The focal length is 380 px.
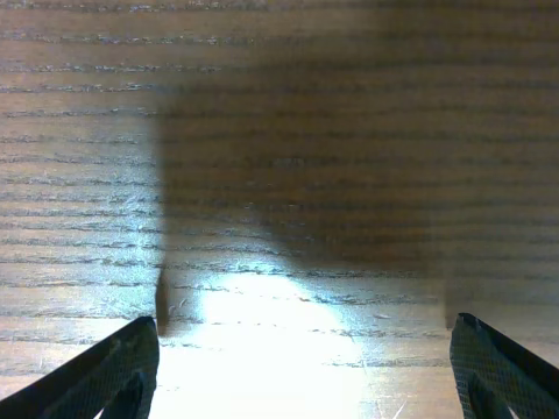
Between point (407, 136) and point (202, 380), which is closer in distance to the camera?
point (407, 136)

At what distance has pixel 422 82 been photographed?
0.081 meters

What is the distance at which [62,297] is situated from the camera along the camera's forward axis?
0.101 meters

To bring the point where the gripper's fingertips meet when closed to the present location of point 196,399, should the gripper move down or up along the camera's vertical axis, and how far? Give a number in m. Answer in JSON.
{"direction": "down", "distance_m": 0.020}

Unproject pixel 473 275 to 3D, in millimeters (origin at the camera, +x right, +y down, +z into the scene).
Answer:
(50, 17, 94)

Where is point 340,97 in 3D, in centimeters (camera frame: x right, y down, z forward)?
(1.4, -2.5, 8.3)

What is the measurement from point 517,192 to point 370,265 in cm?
4.0

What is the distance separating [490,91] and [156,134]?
0.076 meters

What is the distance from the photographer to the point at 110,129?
8.7 centimetres

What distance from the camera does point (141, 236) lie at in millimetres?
95

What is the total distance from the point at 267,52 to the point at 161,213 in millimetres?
45

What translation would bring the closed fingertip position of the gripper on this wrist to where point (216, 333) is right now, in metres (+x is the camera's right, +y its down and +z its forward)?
(-0.022, -0.001, 0.007)

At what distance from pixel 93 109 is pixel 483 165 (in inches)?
3.56

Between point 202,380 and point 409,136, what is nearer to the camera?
point 409,136

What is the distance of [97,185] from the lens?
9.1cm

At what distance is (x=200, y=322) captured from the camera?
0.333 ft

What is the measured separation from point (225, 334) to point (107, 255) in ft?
0.119

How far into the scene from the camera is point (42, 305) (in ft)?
0.334

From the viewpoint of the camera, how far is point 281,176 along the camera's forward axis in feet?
0.292

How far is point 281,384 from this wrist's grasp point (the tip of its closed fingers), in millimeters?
19

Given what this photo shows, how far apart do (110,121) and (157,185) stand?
1.7 centimetres

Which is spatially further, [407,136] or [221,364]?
[221,364]

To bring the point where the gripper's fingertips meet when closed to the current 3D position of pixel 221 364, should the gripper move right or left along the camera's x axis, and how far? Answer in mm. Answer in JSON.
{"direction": "left", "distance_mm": 21}

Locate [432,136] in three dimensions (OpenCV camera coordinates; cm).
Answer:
(3.5, -1.7, 8.5)

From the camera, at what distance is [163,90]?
0.277 ft
